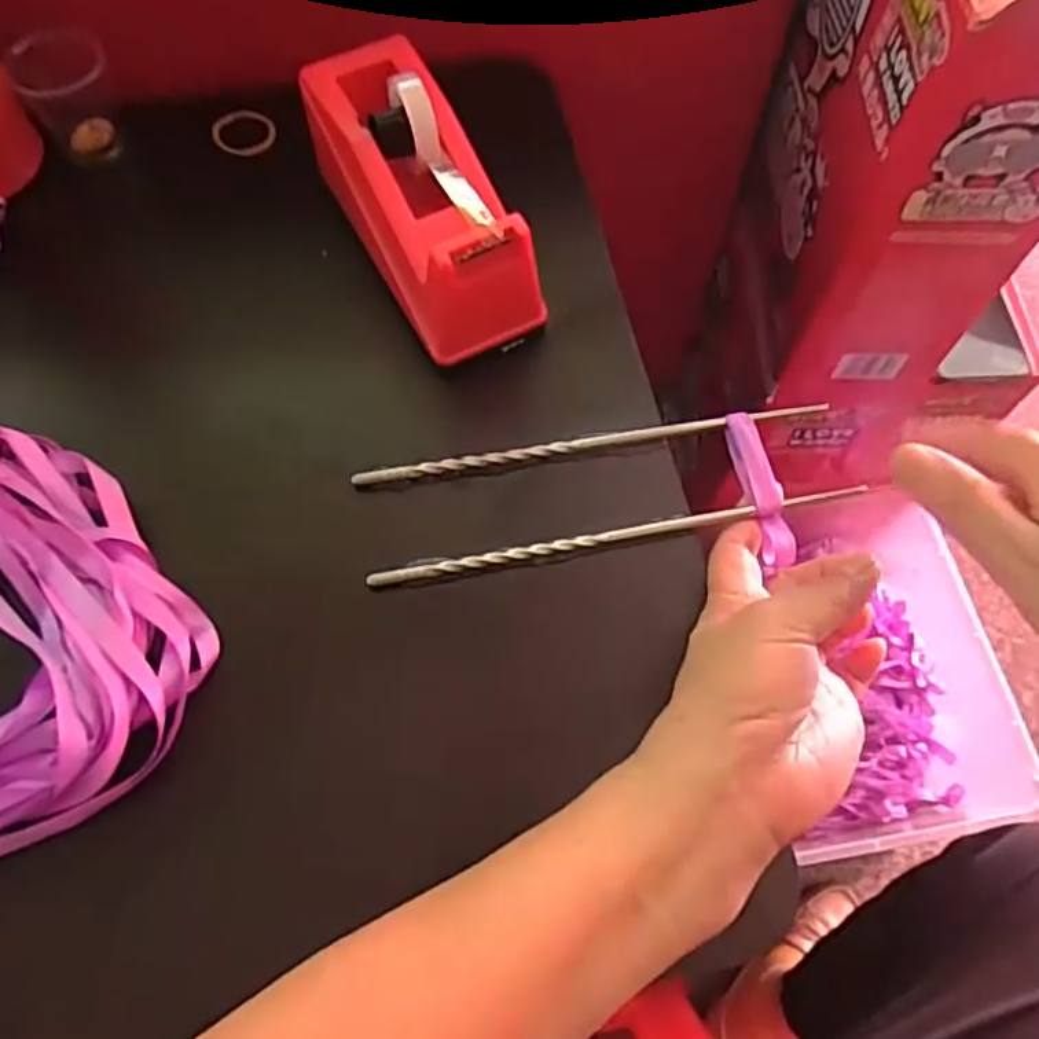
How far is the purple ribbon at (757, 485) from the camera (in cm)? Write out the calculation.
Opposite edges: (739, 412), (783, 569)
Physical span ≈ 7.3 cm
Apparent span = sqrt((783 - 739)^2 + (569 - 412)^2) = 163 px
Focal length ≈ 830 px
Depth = focal length * physical span / apparent span = 830 * 7.3 / 163 = 37.2 cm
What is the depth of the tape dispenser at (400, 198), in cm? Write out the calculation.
Opposite edges: (338, 54), (512, 342)
Physical span ≈ 16.1 cm
Apparent span = sqrt((512 - 338)^2 + (342 - 54)^2) = 336 px
Depth = focal length * physical span / apparent span = 830 * 16.1 / 336 = 39.8 cm
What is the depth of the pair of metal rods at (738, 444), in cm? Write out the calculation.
Opposite edges: (350, 477), (829, 408)
Physical span ≈ 21.8 cm
Apparent span = sqrt((829 - 350)^2 + (477 - 408)^2) = 484 px
Depth = focal length * physical span / apparent span = 830 * 21.8 / 484 = 37.4 cm
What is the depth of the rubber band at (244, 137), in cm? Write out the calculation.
Opposite edges: (211, 133), (277, 133)
Physical span ≈ 3.8 cm
Apparent span = 277 - 211 = 66 px
Depth = focal length * physical span / apparent span = 830 * 3.8 / 66 = 47.8 cm
